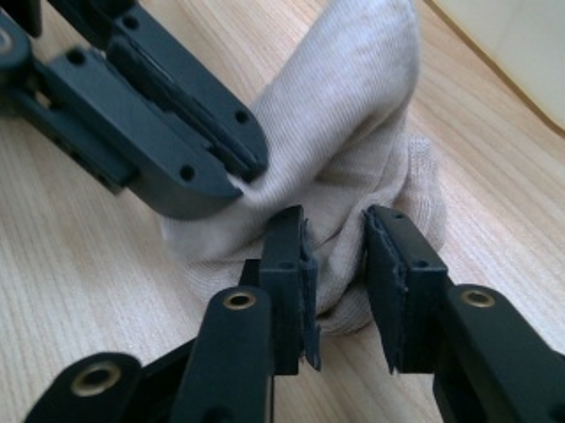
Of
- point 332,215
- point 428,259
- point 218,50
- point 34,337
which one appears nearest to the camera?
point 428,259

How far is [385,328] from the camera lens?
7.3 cm

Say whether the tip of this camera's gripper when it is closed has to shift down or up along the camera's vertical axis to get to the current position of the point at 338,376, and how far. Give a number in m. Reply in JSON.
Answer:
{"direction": "down", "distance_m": 0.038}

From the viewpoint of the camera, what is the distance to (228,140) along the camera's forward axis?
8.2 centimetres

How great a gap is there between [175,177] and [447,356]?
0.187 ft

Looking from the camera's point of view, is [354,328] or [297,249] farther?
[354,328]

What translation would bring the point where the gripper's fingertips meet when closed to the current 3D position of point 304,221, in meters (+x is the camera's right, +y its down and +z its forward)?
(-0.010, -0.004, -0.023)

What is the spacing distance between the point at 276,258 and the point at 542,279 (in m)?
0.092

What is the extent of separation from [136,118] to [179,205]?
0.019 m

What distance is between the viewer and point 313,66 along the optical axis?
8.3 centimetres

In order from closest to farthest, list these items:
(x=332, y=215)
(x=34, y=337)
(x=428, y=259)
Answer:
1. (x=428, y=259)
2. (x=332, y=215)
3. (x=34, y=337)

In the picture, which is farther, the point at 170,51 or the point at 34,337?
the point at 34,337

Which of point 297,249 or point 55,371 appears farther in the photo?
point 55,371

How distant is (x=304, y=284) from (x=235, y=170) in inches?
1.23

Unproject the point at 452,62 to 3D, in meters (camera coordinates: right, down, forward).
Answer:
(0.069, -0.061, 0.152)

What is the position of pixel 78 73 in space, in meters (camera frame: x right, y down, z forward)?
(-0.035, -0.024, 0.067)

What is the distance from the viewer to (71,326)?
0.374ft

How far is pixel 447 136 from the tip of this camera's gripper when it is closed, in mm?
61

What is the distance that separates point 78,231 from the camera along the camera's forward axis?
127mm

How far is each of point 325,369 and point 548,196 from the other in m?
0.093

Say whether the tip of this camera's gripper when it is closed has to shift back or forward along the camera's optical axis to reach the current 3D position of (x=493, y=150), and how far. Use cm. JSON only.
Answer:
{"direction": "forward", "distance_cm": 2.1}

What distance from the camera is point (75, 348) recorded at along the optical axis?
0.365ft

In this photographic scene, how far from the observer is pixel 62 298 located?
0.118 m

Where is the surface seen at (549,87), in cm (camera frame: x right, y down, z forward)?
(9.2, -4.3, 12.7)

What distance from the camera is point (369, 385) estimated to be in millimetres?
102

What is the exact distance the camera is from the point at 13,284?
0.120 meters
